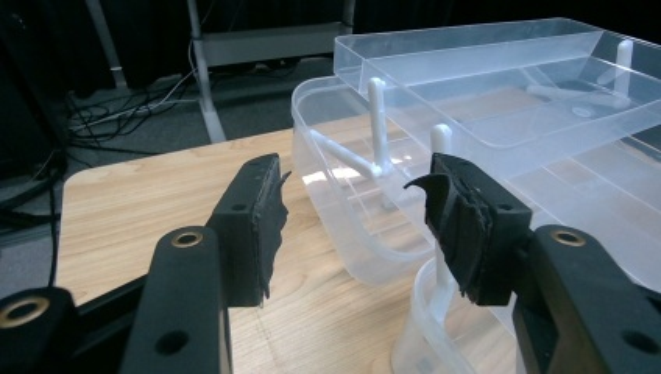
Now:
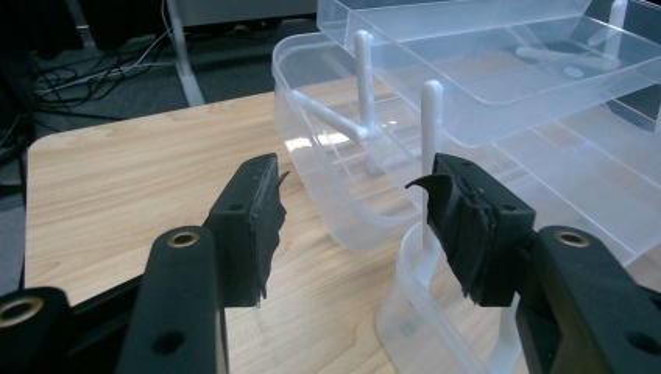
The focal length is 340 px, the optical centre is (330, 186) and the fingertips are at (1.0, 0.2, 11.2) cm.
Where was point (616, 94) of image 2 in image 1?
[629, 132]
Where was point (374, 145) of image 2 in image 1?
[388, 182]
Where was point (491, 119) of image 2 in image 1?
[499, 160]
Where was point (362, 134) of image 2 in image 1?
[376, 173]
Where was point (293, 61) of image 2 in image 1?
[311, 102]
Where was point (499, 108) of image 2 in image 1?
[506, 150]
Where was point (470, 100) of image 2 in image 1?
[477, 143]
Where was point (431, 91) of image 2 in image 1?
[440, 133]
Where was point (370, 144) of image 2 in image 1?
[384, 181]
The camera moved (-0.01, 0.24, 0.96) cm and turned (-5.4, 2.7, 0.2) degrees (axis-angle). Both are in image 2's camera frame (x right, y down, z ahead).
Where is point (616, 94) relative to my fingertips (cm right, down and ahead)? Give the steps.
Same point in image 1: (629, 132)
Lens distortion: small
Without the rotation = (629, 132) rotated by (5.4, -2.7, -0.2) degrees = (607, 100)
Parallax in x = 607 - 616 = -9 px, too small to triangulate
Depth: about 19.6 cm
Right of the camera: about 16.7 cm
Down from the camera: about -5.4 cm
From the fingertips = (right, down, depth) - fingertips = (16.7, -5.4, 19.6) - (1.0, 0.2, 11.2) = (15.7, -5.6, 8.4) cm
Between the fingers? no
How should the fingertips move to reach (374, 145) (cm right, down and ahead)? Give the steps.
Same point in image 1: (388, 182)
Lens distortion: small
Without the rotation = (388, 182) rotated by (5.4, -2.7, -0.2) degrees = (372, 150)
Parallax in y = 150 - 145 = 5 px, too small to triangulate
Depth: about 22.2 cm
Right of the camera = (x - centre x) * depth / focal length = (374 - 330) * 22.2 / 340 = 2.9 cm
Down from the camera = (y - centre y) * depth / focal length = (145 - 186) * 22.2 / 340 = -2.7 cm
From the fingertips = (right, down, depth) - fingertips = (2.9, -2.7, 22.2) - (1.0, 0.2, 11.2) = (1.9, -2.9, 11.0) cm
Between the fingers? no
